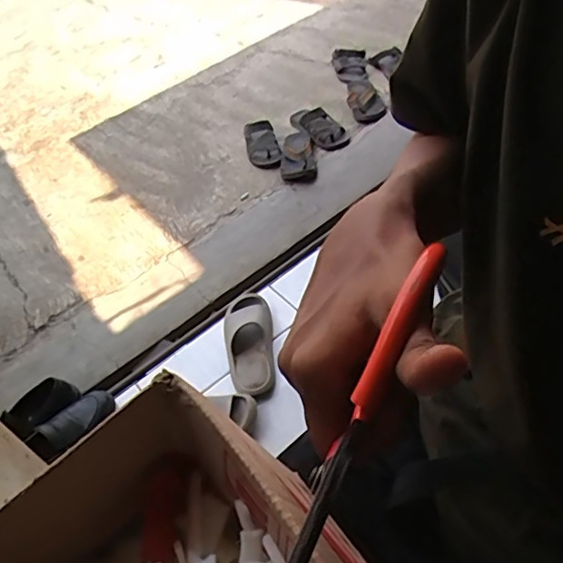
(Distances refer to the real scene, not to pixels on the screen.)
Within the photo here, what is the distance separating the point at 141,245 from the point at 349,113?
829 millimetres

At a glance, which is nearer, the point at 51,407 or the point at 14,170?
the point at 51,407

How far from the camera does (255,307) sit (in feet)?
4.136

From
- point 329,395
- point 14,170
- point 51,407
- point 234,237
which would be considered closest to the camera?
point 329,395

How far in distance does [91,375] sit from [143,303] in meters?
0.226

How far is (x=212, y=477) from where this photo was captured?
0.287 metres

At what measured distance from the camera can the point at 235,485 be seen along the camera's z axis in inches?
10.00

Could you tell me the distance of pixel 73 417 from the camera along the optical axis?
3.701 feet

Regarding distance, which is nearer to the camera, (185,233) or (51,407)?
(51,407)

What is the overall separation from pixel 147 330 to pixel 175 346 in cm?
10.1

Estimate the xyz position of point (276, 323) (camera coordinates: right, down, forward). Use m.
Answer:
(-0.012, 0.100, 1.294)

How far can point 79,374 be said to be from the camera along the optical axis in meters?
1.243

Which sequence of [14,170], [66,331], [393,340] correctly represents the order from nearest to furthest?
1. [393,340]
2. [66,331]
3. [14,170]

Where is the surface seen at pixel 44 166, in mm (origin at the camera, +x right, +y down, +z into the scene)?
(-819, -396, 1890)

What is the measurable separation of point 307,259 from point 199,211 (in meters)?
0.422

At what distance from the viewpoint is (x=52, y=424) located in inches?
43.45

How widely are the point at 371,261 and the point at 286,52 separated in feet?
7.346

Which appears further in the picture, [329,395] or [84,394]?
[84,394]

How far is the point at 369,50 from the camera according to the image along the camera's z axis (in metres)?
2.068

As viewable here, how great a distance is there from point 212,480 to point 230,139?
1.676m

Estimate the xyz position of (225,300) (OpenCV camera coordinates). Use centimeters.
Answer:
(-13.9, 4.6, 136.6)

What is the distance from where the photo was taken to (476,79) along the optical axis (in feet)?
0.960

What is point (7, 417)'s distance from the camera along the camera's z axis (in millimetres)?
1126
